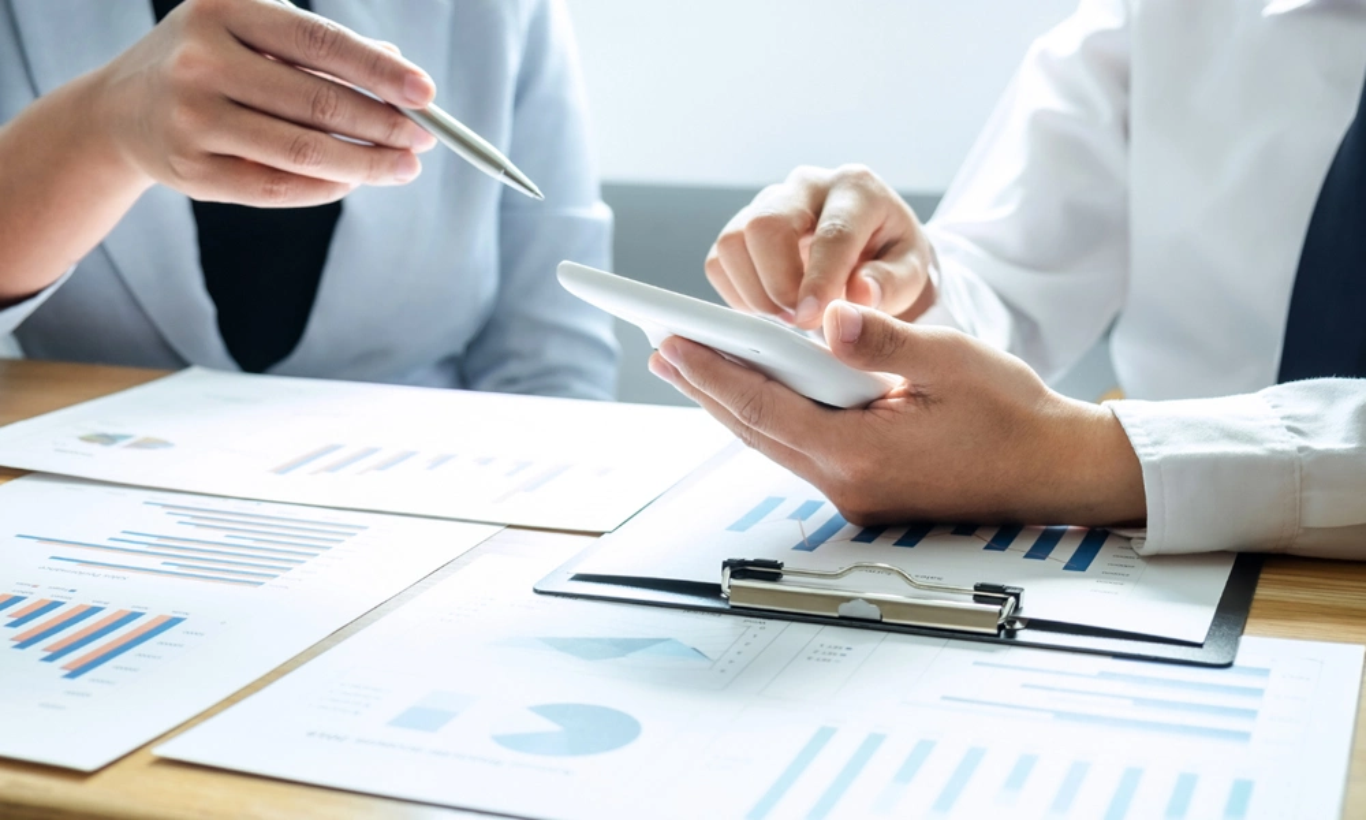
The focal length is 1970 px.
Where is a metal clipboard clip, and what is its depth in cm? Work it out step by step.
Position in the image: (869, 604)
Opposite edges: (721, 580), (1022, 618)
Apparent size = √((1022 - 721)² + (618 - 580)²) = 303 px
True size ≈ 9.4 cm
Depth = focal length × true size / apparent size = 1970 × 9.4 / 303 = 61.1 cm
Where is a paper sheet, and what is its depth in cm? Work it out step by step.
Position in the image: (939, 555)
Opposite edges: (605, 539), (1217, 593)
Apparent size = √((1217 - 605)² + (593 - 539)²) = 614 px
True size ≈ 20.9 cm
Depth = focal length × true size / apparent size = 1970 × 20.9 / 614 = 67.1 cm
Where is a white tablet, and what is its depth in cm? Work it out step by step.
Position in the image: (727, 336)
Opposite edges: (558, 271), (883, 394)
Apparent size = √((883 - 558)² + (394 - 271)²) = 347 px
True size ≈ 11.5 cm
Depth = focal length × true size / apparent size = 1970 × 11.5 / 347 = 65.3 cm
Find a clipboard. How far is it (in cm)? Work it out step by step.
Position in the image: (911, 612)
Opposite edges: (545, 580), (1239, 634)
Apparent size = √((1239 - 545)² + (634 - 580)²) = 696 px
True size ≈ 21.7 cm
Depth = focal length × true size / apparent size = 1970 × 21.7 / 696 = 61.4 cm
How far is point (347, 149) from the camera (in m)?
0.758
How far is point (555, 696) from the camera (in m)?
0.564
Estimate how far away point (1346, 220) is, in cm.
89.4
